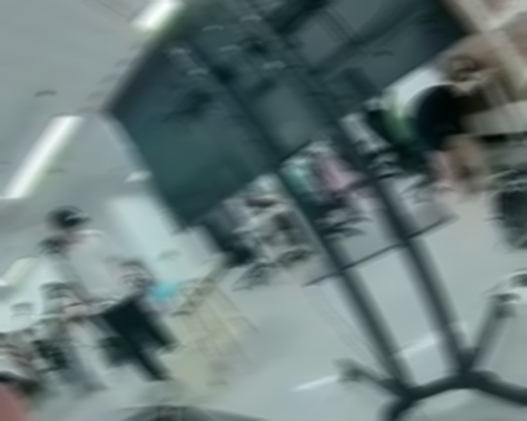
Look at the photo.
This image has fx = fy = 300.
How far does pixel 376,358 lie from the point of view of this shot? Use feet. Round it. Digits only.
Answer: 5
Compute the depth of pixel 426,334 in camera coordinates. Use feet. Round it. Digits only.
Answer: 4
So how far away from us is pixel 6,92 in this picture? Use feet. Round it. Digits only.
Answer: 6
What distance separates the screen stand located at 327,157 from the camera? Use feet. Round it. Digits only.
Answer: 12
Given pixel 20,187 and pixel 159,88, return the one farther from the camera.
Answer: pixel 20,187
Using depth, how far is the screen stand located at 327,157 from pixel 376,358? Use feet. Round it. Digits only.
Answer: 9
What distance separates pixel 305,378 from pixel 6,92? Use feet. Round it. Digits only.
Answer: 10
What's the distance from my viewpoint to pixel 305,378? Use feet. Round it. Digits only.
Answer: 5
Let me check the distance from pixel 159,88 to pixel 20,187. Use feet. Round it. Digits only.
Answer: 8
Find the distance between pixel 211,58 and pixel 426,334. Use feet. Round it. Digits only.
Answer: 5
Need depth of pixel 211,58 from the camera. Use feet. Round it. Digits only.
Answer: 3
